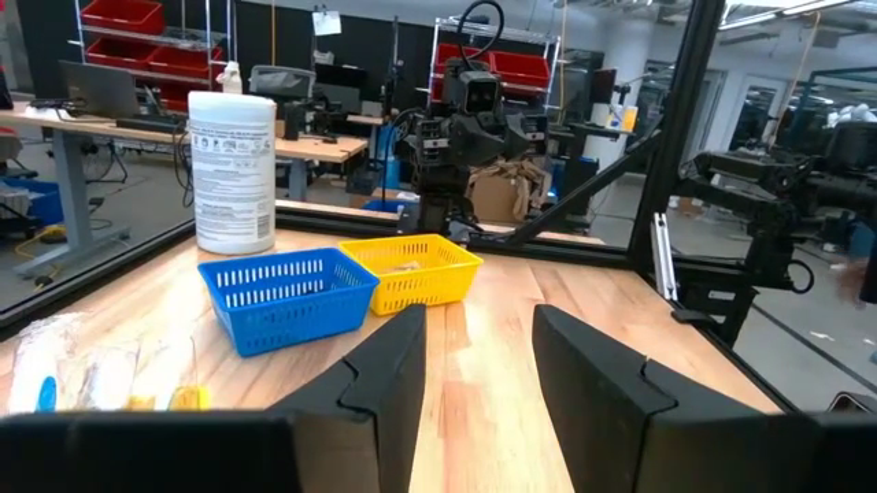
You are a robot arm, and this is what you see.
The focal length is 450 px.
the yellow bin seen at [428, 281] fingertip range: 411 mm
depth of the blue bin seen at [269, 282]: 492 mm
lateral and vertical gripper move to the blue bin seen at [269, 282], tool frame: left 204 mm; down 146 mm
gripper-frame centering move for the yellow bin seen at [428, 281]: left 28 mm; down 155 mm
